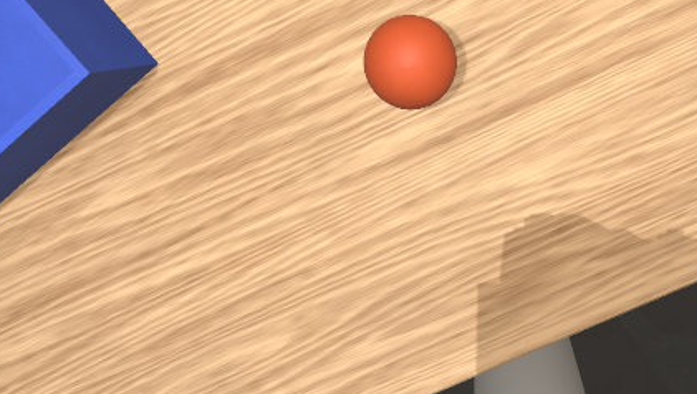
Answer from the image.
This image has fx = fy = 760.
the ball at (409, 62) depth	32.7 centimetres
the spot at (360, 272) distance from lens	39.8 centimetres
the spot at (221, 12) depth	37.9 centimetres
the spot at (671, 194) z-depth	36.1 centimetres
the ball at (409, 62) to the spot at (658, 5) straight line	12.4 centimetres
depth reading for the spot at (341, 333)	40.7 centimetres
